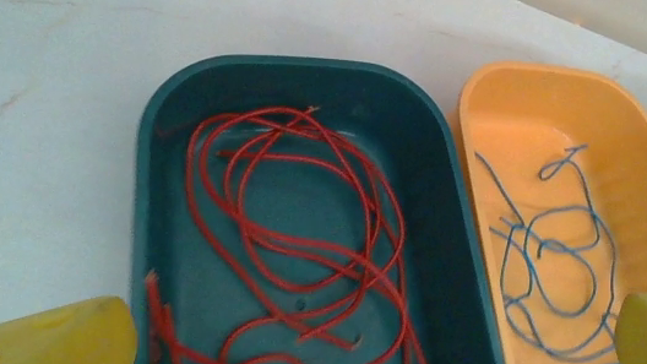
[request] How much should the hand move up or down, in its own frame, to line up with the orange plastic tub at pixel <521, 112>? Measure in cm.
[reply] Down 6.7 cm.
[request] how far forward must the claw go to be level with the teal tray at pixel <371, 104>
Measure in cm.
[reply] 20.7 cm.
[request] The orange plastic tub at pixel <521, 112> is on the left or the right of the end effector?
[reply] Right.
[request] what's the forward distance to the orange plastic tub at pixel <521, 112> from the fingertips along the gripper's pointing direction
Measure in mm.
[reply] 272 mm.
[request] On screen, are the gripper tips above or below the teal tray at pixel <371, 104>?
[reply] Below.
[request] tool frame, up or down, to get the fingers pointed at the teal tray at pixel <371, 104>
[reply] Down.
